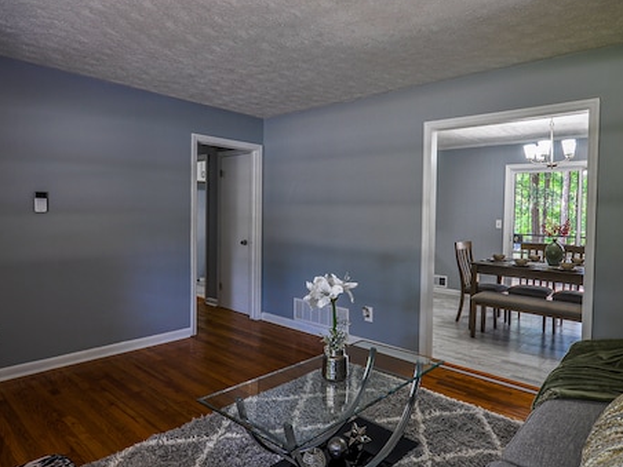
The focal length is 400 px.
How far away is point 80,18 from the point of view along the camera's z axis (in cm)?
242

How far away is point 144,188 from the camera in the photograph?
3.91 meters

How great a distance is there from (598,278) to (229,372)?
280cm

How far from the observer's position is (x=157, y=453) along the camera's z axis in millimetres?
2195

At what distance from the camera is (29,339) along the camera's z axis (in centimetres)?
336

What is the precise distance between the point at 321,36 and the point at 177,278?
2740 millimetres

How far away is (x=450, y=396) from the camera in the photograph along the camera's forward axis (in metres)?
2.78

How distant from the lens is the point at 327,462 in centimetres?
188

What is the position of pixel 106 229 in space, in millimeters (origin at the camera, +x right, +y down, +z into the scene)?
(-1775, -38, 3709)

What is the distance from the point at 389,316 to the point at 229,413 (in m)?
2.27

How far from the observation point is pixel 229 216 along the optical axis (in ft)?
17.3

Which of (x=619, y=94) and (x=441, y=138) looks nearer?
(x=619, y=94)

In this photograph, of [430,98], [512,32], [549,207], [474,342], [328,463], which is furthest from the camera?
[549,207]

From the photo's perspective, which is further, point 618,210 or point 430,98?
point 430,98

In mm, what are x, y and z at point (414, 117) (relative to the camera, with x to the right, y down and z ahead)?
(914, -1020, 3483)

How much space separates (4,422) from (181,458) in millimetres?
1254

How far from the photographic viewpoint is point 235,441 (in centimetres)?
228

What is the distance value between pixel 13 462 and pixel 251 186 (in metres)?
3.29

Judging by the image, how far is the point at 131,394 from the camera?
9.69ft

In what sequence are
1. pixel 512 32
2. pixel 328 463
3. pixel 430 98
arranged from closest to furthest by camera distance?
pixel 328 463, pixel 512 32, pixel 430 98

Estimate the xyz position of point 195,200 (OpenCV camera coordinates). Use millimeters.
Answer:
(-1170, -340, 4240)

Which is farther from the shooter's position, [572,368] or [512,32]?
[512,32]

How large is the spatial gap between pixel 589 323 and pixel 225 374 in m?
2.69
